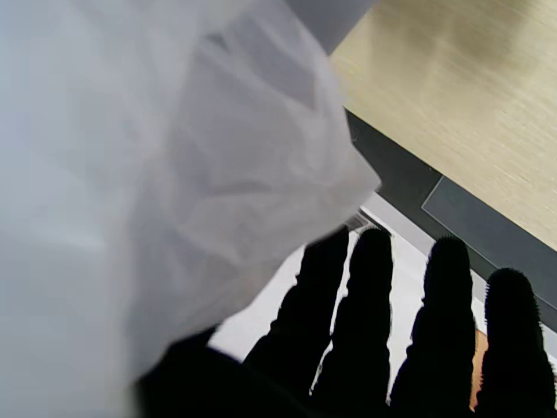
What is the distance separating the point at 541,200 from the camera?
258mm

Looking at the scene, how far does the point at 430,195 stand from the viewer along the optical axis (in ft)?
1.320

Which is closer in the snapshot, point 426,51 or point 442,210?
point 426,51

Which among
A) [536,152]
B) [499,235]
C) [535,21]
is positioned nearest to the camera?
[535,21]

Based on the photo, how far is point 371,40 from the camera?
26.1 centimetres

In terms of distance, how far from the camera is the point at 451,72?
228 mm

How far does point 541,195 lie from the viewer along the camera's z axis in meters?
0.253

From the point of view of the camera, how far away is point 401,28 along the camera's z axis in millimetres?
231

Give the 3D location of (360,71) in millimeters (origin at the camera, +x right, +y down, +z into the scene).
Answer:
(79, -133, 300)

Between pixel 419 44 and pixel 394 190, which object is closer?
pixel 419 44

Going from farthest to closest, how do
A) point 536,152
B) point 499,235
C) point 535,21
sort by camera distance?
1. point 499,235
2. point 536,152
3. point 535,21

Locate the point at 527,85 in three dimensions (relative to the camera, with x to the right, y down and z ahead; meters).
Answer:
(0.164, -0.082, 0.191)

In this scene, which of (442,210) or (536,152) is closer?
(536,152)

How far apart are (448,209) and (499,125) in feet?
0.595

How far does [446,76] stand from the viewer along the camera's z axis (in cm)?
23.4

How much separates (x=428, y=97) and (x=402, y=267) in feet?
0.745

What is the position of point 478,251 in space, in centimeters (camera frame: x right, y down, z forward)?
(25.7, 5.5, 38.1)

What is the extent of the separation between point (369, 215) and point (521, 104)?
0.228 m

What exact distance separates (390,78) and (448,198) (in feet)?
0.645

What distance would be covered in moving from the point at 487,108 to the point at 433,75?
5.0 centimetres

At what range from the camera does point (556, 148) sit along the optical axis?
0.210m

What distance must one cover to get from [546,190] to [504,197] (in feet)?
0.149

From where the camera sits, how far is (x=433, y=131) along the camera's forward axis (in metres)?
0.293
